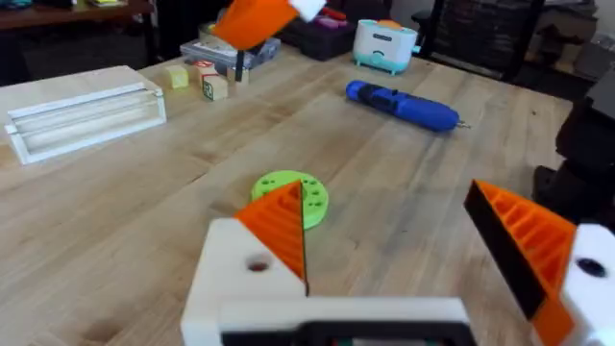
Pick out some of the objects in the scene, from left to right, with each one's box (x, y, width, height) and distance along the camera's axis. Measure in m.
1. wooden box: [0, 66, 166, 98], 0.433 m
2. yellow wooden block: [165, 65, 24, 24], 0.611 m
3. clear plastic container: [180, 37, 101, 32], 0.695 m
4. yellow wooden block: [202, 75, 27, 26], 0.591 m
5. green plastic disc: [252, 170, 77, 60], 0.393 m
6. black tool case: [277, 19, 80, 42], 0.799 m
7. blue electric screwdriver: [346, 81, 124, 51], 0.589 m
8. toy toaster: [354, 19, 66, 56], 0.771 m
9. black office chair: [412, 0, 133, 81], 1.581 m

